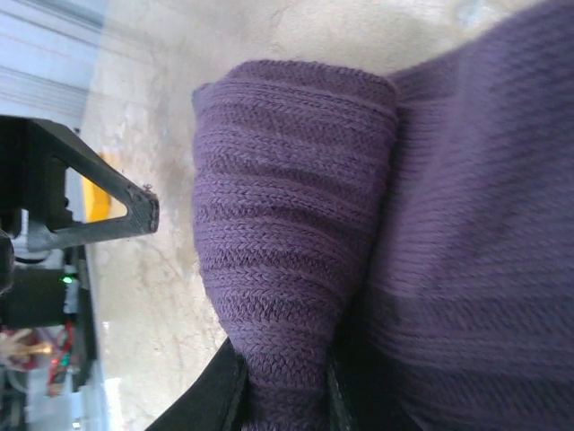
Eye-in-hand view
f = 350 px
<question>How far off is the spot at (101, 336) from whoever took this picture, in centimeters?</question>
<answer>It's 32.1 cm away.</answer>
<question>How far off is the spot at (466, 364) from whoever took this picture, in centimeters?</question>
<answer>It's 6.9 cm away.</answer>
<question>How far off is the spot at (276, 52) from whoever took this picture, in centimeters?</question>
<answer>It's 14.1 cm away.</answer>
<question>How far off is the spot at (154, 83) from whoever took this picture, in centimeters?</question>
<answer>It's 26.4 cm away.</answer>
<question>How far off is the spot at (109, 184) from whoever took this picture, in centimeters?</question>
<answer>It's 16.1 cm away.</answer>
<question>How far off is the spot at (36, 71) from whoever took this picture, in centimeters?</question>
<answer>It's 50.5 cm away.</answer>
